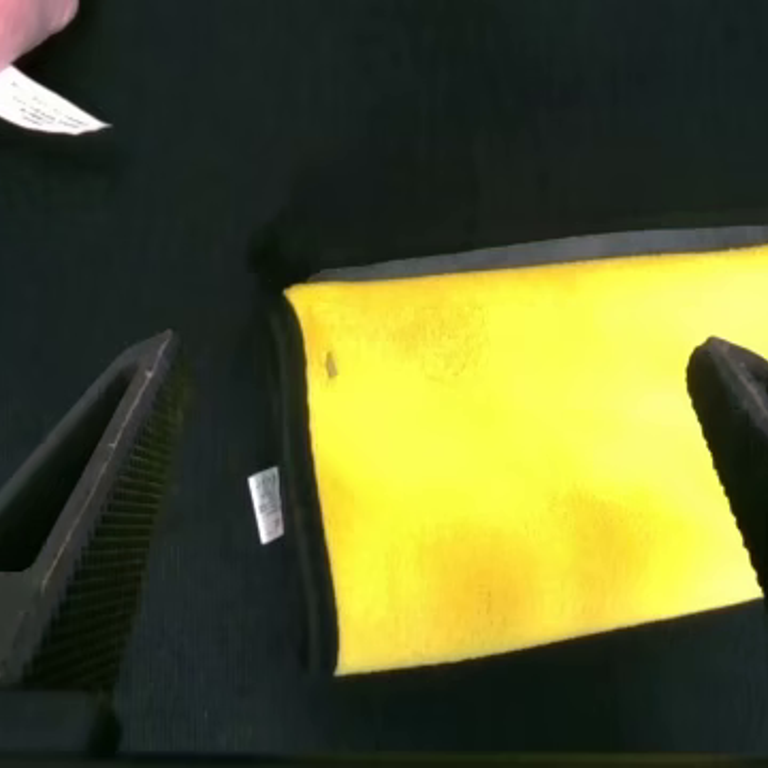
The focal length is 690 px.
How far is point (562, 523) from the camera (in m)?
0.250
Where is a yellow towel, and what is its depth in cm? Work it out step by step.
Pixel: (528, 523)
Edges: (657, 257), (704, 609)
Span in pixels = sqrt((704 - 657)**2 + (609 - 257)**2) = 355 px
Actual span ~ 13.2 cm
Depth = focal length * actual span / span in pixels = 690 * 13.2 / 355 = 25.7 cm
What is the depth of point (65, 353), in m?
0.249
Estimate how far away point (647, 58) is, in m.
0.307
